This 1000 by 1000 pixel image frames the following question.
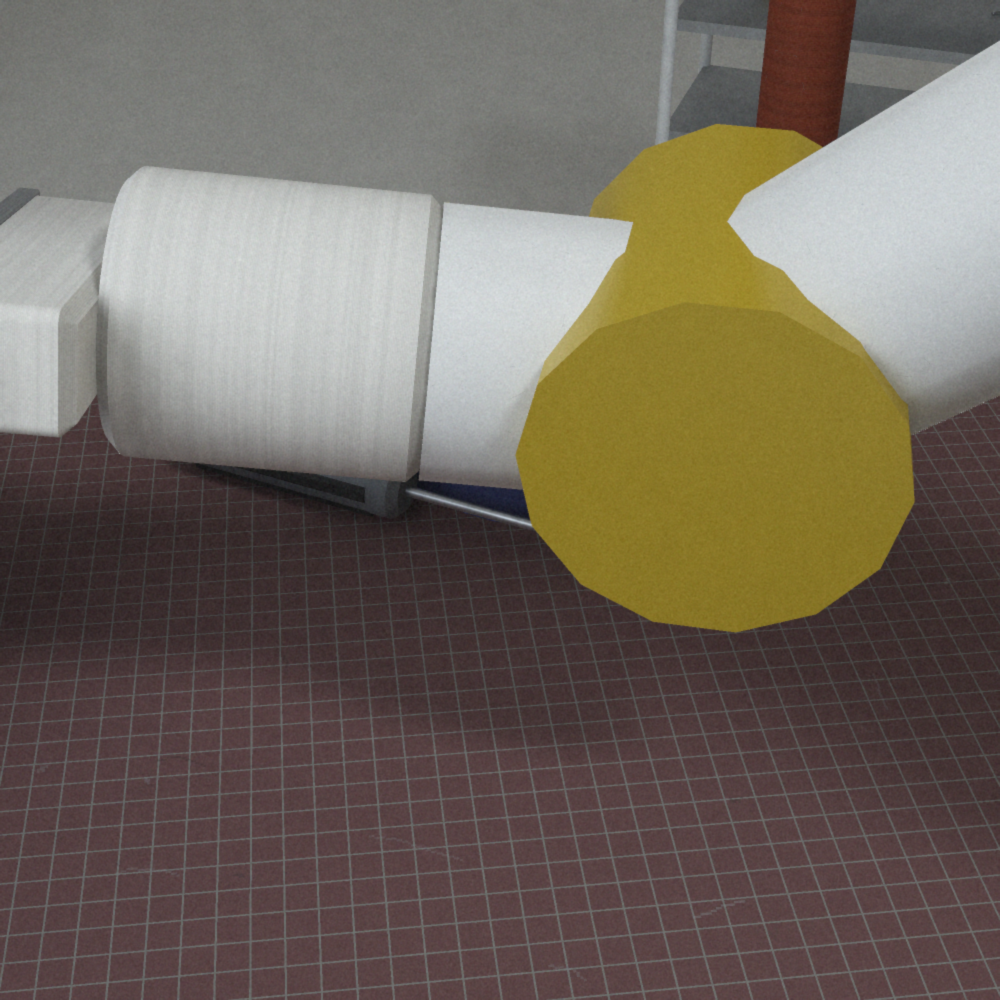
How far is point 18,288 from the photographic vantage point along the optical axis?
1.107ft

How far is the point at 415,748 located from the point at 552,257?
5.81 inches

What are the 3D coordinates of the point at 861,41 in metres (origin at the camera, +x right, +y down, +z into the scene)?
(0.402, -0.510, 1.812)

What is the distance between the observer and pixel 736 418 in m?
0.339

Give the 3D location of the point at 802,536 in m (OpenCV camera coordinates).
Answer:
(0.066, 0.008, 0.354)

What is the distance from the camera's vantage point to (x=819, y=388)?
332 millimetres

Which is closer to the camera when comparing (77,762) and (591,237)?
(591,237)

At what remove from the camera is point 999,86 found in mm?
310

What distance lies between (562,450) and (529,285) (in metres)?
0.037

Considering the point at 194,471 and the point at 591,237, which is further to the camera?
the point at 194,471

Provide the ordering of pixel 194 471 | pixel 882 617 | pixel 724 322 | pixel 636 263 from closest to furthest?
1. pixel 724 322
2. pixel 636 263
3. pixel 882 617
4. pixel 194 471

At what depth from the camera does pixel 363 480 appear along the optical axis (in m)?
0.509

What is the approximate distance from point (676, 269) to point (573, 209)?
2425 millimetres

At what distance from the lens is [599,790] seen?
1.392 feet

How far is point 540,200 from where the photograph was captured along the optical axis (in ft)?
9.026

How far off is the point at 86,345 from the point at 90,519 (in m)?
0.188

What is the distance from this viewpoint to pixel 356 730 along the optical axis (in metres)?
0.441

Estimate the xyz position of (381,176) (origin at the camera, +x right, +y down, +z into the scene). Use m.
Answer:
(-0.205, -0.561, 2.823)

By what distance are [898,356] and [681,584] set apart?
0.073 m

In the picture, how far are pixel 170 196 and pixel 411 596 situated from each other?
6.68 inches

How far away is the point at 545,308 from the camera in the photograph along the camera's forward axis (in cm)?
35.2

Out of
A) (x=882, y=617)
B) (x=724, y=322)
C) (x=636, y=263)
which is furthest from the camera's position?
(x=882, y=617)
